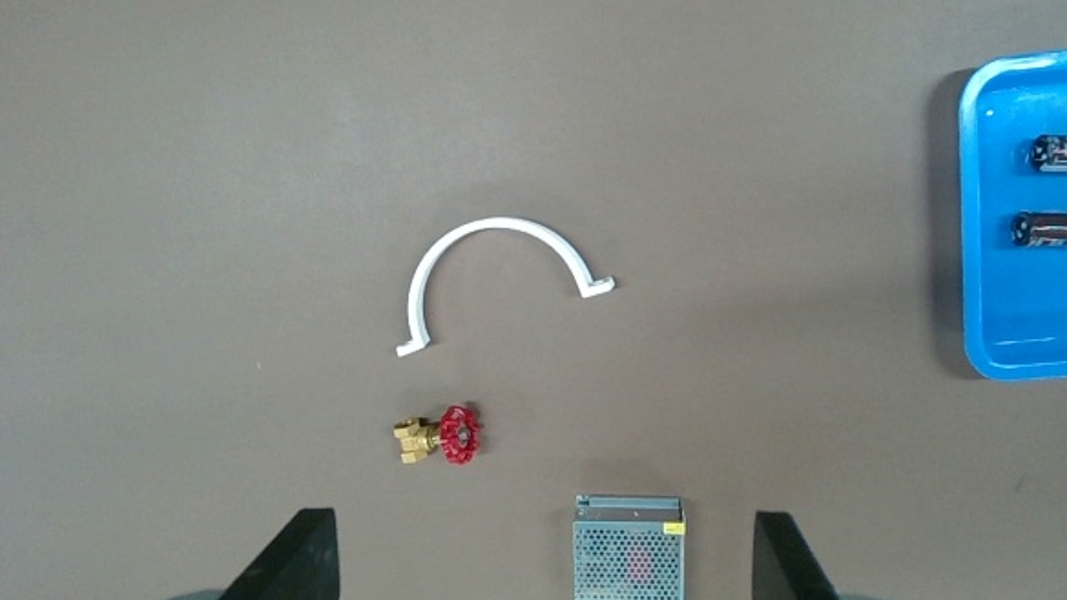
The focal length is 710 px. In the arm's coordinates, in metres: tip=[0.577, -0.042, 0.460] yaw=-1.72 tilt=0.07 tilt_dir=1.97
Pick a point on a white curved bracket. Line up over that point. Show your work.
White curved bracket: pixel (590, 285)
Going straight down, the gripper lands at: (607, 292)
Offset right in the picture ~ -0.014 m
Offset up in the picture ~ 0.006 m
Picture right, in the arm's axes = (cos(yaw), sin(yaw)) = (cos(-1.72), sin(-1.72)) = (-0.149, -0.989)
Picture up, in the arm's axes = (-sin(yaw), cos(yaw)) = (0.989, -0.149)
Move = offset right * picture right + offset up * picture up = -0.014 * (-0.149, -0.989) + 0.006 * (0.989, -0.149) = (0.008, 0.013) m
New position = tip + move = (0.577, -0.042) + (0.008, 0.013) = (0.585, -0.029) m
Distance to move = sqrt(0.008**2 + 0.013**2) = 0.015 m
Lined up before the move (within 0.02 m)? 0.015 < 0.02, so yes
